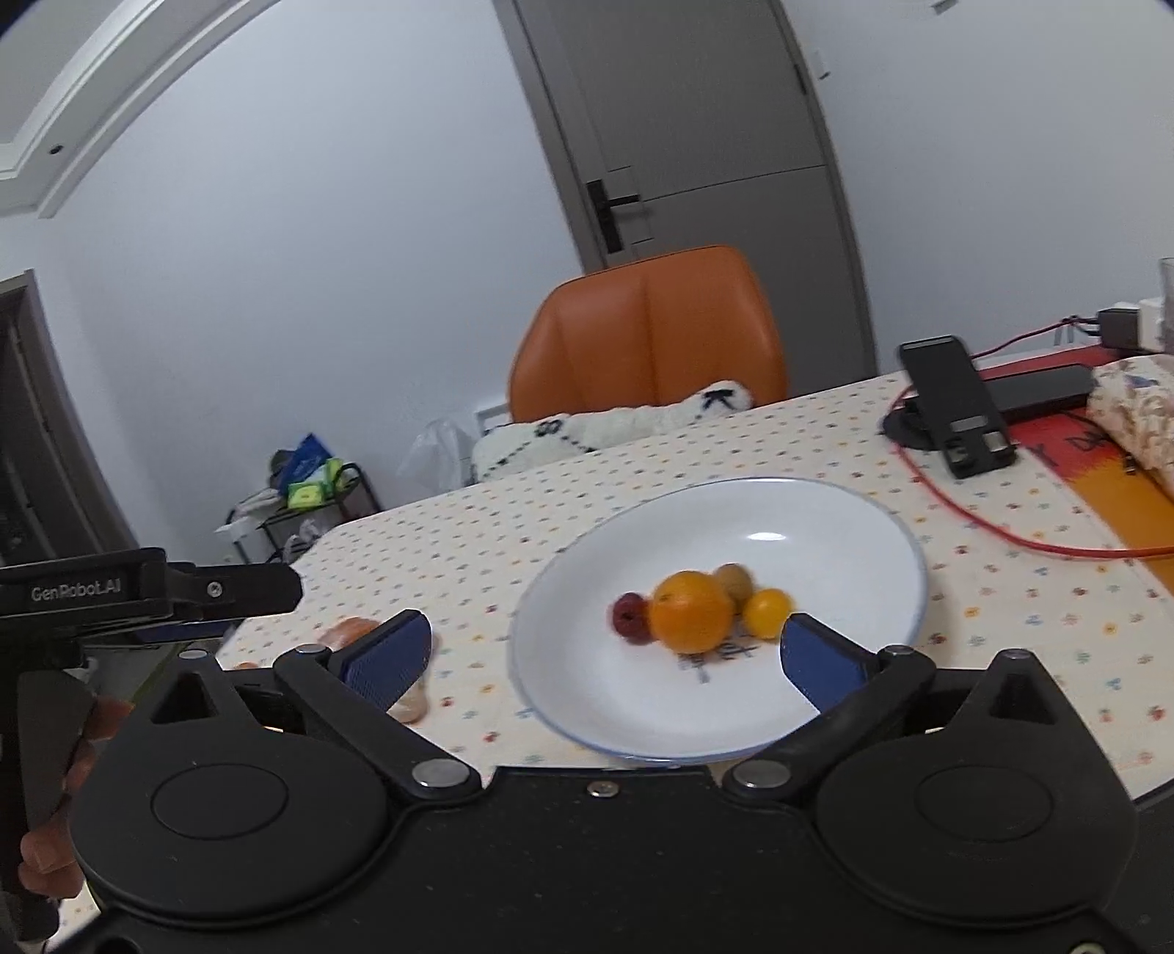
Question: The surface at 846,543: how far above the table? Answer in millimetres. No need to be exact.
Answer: It's 23 mm up.

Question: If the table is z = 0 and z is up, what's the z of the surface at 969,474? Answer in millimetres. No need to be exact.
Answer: Its height is 0 mm.

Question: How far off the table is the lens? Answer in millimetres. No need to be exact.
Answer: It's 203 mm up.

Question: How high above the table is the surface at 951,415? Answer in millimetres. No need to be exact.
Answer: It's 33 mm up.

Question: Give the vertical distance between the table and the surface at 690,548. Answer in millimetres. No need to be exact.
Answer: Its height is 15 mm.

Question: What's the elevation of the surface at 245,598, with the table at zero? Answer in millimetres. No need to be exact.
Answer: Its height is 140 mm.

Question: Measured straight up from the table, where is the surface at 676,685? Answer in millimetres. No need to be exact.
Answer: It's 0 mm up.

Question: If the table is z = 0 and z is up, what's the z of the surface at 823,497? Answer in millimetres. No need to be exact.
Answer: Its height is 37 mm.

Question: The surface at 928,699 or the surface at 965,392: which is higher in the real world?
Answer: The surface at 928,699 is higher.

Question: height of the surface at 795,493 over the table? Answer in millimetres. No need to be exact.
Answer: It's 37 mm up.

